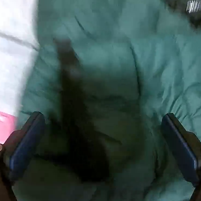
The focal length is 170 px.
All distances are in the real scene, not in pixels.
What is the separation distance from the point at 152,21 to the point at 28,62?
0.168 m

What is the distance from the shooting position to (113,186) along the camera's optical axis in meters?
0.124

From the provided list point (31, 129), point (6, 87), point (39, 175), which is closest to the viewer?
point (31, 129)

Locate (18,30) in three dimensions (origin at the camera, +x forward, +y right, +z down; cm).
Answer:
(19.0, -11.1, -8.9)

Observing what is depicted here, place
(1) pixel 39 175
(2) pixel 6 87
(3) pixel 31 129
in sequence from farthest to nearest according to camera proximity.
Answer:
(2) pixel 6 87 → (1) pixel 39 175 → (3) pixel 31 129

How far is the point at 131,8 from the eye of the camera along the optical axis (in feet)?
0.615

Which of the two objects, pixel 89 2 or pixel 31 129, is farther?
pixel 89 2

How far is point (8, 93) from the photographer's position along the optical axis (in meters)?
0.171

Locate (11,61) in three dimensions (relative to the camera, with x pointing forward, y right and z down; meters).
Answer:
(0.183, -0.112, -0.044)

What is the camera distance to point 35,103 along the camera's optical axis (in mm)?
142

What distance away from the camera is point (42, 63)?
0.494 ft

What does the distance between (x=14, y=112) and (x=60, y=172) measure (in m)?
0.089

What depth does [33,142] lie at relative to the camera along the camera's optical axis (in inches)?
3.67

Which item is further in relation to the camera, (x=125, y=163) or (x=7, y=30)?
(x=7, y=30)

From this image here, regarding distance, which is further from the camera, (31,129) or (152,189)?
(152,189)

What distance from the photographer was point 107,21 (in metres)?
0.178

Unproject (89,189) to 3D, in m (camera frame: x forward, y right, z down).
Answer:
(0.119, -0.009, 0.071)

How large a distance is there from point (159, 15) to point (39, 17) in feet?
0.512

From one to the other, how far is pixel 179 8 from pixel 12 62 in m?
0.242

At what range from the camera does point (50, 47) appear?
0.494 ft

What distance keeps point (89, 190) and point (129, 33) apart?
0.168 m

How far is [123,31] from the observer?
180 mm

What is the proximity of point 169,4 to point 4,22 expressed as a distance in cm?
23.7
